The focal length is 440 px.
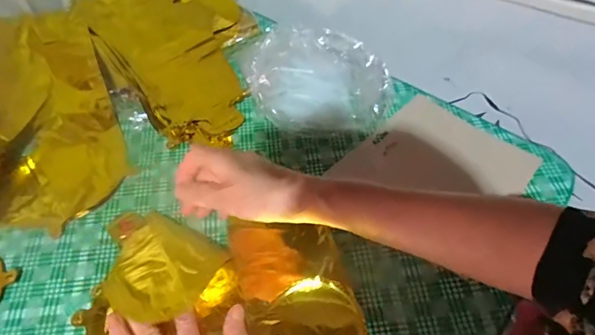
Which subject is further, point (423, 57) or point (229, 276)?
point (423, 57)

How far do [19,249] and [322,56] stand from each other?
1.442ft

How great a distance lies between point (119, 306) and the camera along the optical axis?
0.430 m

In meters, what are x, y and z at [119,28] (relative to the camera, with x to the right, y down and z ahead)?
(-0.321, -0.251, 0.785)

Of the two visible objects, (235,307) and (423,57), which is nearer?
(235,307)

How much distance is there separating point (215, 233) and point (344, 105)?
0.238 meters

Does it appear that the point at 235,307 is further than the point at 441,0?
No

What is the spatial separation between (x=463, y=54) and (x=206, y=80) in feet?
1.343

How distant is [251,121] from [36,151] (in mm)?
268

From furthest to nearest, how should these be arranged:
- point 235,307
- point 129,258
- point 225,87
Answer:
point 225,87
point 129,258
point 235,307

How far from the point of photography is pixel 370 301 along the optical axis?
434 mm

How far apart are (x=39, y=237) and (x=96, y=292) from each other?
0.103 metres

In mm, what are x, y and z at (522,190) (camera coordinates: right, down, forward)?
(258, 26, 500)

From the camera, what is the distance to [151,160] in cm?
54.1

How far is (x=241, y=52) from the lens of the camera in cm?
66.2

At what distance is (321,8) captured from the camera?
29.16 inches

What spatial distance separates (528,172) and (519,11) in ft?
0.776

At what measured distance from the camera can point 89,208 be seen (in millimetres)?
506

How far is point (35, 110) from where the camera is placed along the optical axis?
567mm

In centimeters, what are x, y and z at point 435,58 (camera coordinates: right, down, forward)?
(23.0, -18.1, 72.6)

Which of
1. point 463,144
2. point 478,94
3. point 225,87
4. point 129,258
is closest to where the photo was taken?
point 129,258

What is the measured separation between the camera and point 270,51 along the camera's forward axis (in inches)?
21.65

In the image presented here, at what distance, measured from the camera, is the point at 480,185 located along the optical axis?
0.506 m
